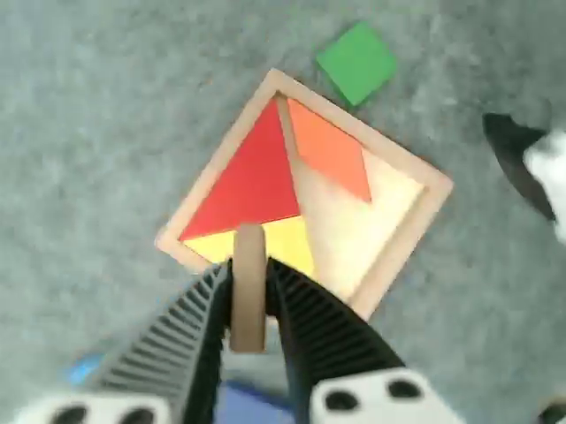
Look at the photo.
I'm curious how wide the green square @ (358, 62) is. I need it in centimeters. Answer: 3.7 centimetres.
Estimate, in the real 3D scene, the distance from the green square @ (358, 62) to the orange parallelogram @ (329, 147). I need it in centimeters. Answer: 5.2 centimetres.
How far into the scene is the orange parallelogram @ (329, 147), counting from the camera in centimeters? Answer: 22.9 centimetres.
